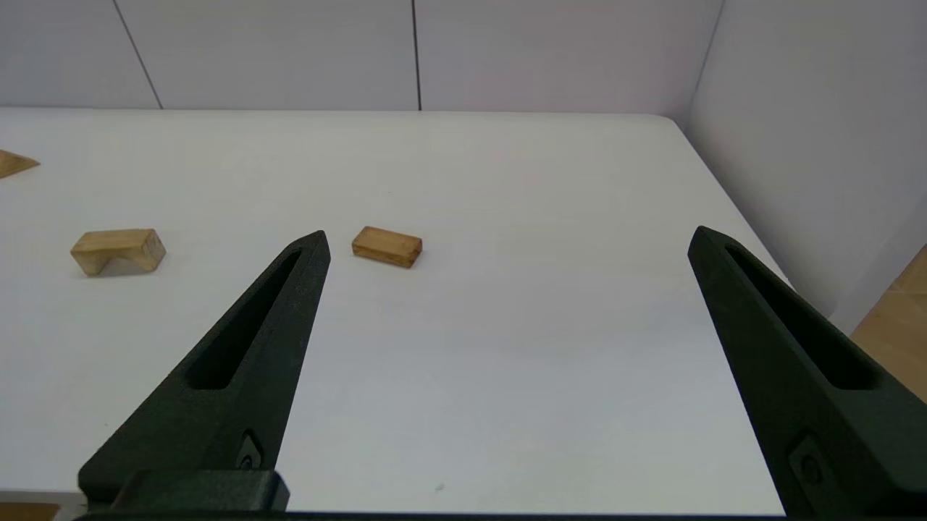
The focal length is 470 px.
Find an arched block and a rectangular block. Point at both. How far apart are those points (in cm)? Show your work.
Arched block: at (116, 250), depth ≈ 38.2 cm
Rectangular block: at (387, 245), depth ≈ 40.0 cm
Offset across the image ≈ 22.0 cm
Depth offset = 40.0 - 38.2 = 1.8 cm
Distance = √(offset across the image² + depth offset²) = √(22.0² + 1.8²) = 22.1 cm
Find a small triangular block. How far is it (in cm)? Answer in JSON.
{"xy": [14, 163], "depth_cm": 55.1}
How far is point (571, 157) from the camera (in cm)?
56.0
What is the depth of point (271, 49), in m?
0.61
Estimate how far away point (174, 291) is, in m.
0.38
